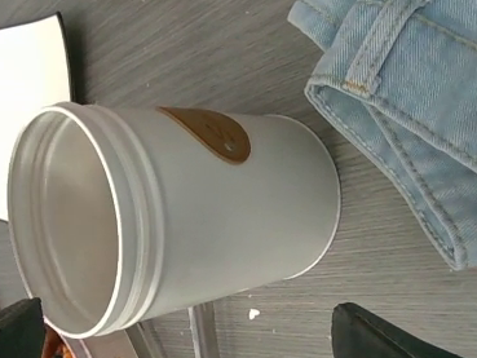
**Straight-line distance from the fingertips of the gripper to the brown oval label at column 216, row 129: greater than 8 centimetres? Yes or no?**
Yes.

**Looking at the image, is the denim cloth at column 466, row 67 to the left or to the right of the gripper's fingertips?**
Right.

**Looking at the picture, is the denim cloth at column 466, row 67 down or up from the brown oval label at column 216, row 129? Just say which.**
Up.

